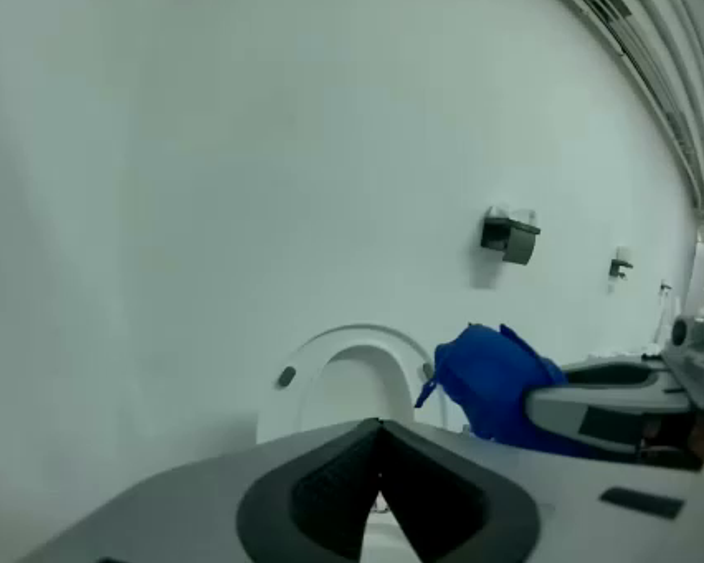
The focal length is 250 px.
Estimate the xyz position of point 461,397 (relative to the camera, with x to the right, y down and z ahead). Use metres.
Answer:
(0.082, 0.087, 0.164)

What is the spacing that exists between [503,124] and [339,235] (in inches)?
27.18

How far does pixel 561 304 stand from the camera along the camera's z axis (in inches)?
36.84

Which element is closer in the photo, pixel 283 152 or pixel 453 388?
pixel 453 388

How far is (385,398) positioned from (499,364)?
35.1cm

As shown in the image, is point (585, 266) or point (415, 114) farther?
point (585, 266)

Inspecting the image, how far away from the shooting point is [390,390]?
45.2 centimetres

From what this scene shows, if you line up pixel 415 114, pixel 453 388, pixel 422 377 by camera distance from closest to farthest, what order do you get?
pixel 453 388, pixel 422 377, pixel 415 114

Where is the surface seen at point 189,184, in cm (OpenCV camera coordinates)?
(-38.8, -23.4, 53.2)

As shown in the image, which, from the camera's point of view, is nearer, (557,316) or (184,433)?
(184,433)

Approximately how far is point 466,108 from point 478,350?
0.82 m

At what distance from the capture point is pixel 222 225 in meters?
0.57

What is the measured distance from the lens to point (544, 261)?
2.796 feet

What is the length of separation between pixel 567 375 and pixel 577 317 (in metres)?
1.32

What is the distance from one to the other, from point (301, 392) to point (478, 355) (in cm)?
33.5

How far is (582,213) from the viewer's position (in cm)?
87.0

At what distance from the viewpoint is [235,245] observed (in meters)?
0.59

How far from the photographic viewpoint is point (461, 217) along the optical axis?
0.72 metres

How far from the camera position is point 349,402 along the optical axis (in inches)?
17.26

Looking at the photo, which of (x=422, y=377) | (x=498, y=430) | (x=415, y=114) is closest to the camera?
(x=498, y=430)

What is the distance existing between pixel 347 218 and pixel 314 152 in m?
0.19

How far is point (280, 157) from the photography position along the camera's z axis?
576 mm

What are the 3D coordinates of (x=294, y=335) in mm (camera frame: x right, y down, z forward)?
(-158, 148, 670)
